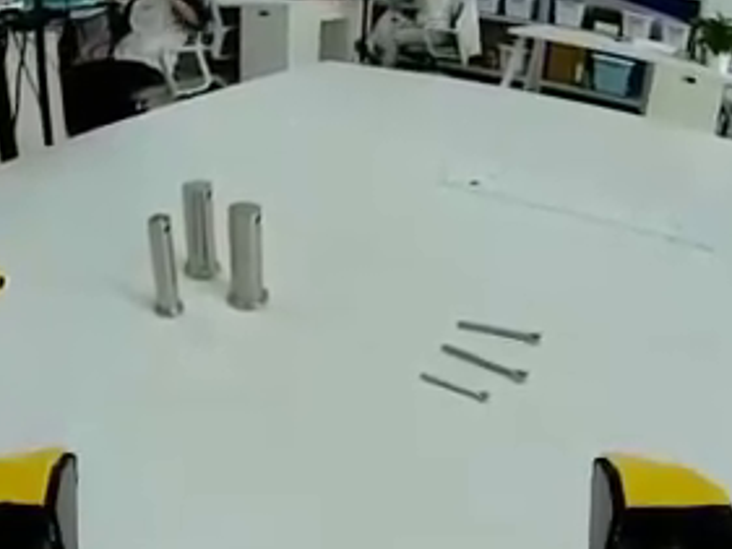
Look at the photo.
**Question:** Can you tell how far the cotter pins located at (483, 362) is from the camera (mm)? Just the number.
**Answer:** 307

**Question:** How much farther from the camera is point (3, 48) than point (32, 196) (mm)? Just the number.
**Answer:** 227

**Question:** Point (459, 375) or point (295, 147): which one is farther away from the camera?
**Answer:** point (295, 147)

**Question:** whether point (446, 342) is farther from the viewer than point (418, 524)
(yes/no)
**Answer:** yes

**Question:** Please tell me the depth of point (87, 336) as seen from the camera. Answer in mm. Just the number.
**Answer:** 292

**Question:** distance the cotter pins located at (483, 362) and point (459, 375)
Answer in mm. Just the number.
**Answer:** 20

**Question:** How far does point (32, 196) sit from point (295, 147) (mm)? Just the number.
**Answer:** 300

